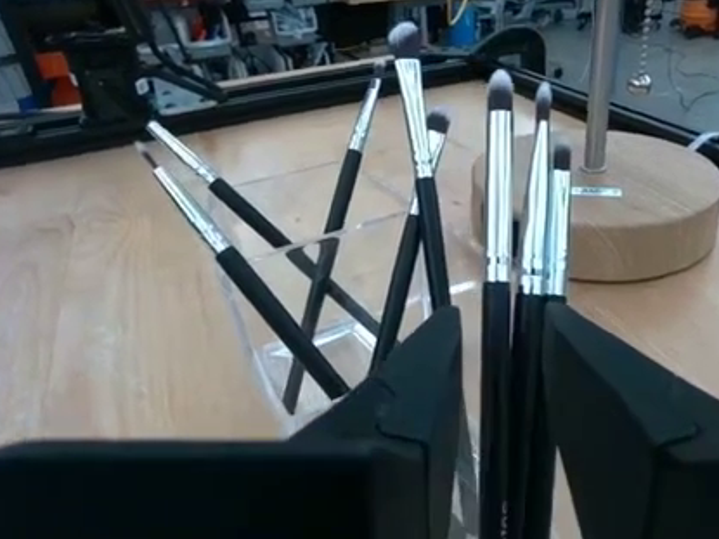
> Which side would I find the metal post seen at column 598, row 56 on relative to my fingers, left or right?
A: left B: right
B: right
> Hand frame: the metal post seen at column 598, row 56's up/down offset from the tool axis?
A: down: 39mm B: up: 39mm
B: up: 39mm
> Estimate how much forward motion is left before the fingertips come level with the metal post seen at column 598, row 56.
A: 59mm B: 207mm C: 110mm D: 31mm
B: 207mm
